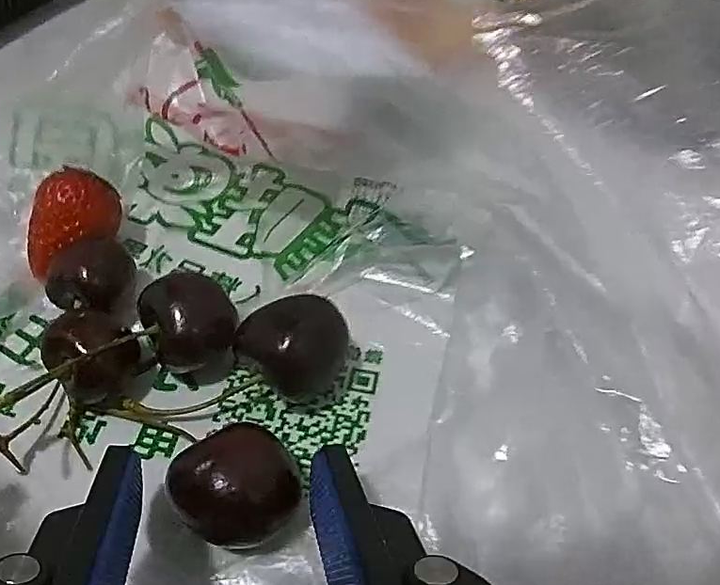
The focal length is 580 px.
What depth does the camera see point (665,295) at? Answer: 11.1 centimeters.
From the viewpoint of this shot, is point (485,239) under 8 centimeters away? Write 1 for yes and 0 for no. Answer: 0
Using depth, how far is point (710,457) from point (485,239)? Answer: 8.4 centimeters.
